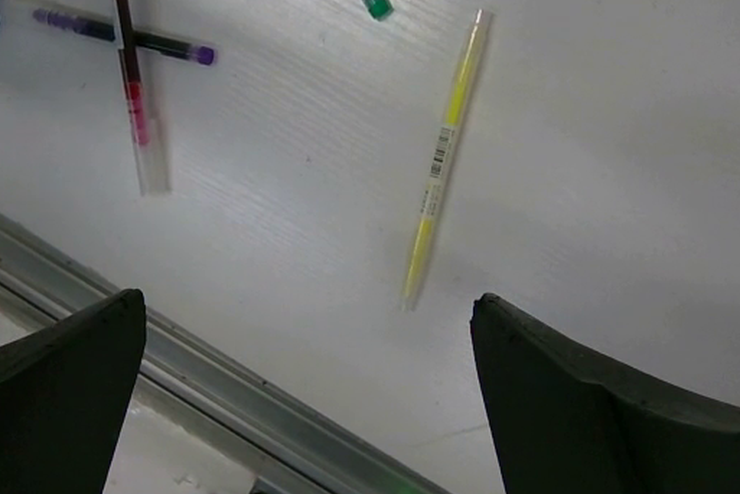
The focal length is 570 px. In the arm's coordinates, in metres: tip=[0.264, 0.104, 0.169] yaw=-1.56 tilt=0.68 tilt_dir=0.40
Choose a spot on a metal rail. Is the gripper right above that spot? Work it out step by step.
Metal rail: at (215, 373)
Where the gripper would land: (409, 198)
Offset right in the picture ≈ -0.120 m
Offset up in the picture ≈ -0.120 m
Picture right, in the arm's axes = (cos(yaw), sin(yaw)) = (cos(-1.56), sin(-1.56)) = (0.011, -1.000)
Picture up, in the arm's axes = (-sin(yaw), cos(yaw)) = (1.000, 0.011)
Move = offset right × picture right + offset up × picture up = -0.120 × (0.011, -1.000) + (-0.120) × (1.000, 0.011) = (-0.121, 0.119) m
Target = tip + move = (0.264, 0.104) + (-0.121, 0.119) = (0.143, 0.223) m
Distance to move = √((-0.121)² + 0.119²) = 0.170 m
Lined up (within 0.02 m)? 0.170 ≥ 0.02, so no
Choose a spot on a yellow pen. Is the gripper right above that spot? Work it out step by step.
Yellow pen: at (446, 156)
Where the gripper would land: (409, 198)
Offset right in the picture ≈ 0.018 m
Offset up in the picture ≈ 0.022 m
Picture right, in the arm's axes = (cos(yaw), sin(yaw)) = (cos(-1.56), sin(-1.56)) = (0.011, -1.000)
Picture up, in the arm's axes = (-sin(yaw), cos(yaw)) = (1.000, 0.011)
Move = offset right × picture right + offset up × picture up = 0.018 × (0.011, -1.000) + 0.022 × (1.000, 0.011) = (0.022, -0.018) m
Target = tip + move = (0.264, 0.104) + (0.022, -0.018) = (0.286, 0.086) m
Distance to move = √(0.022² + (-0.018)²) = 0.028 m
Lined up (within 0.02 m)? 0.028 ≥ 0.02, so no
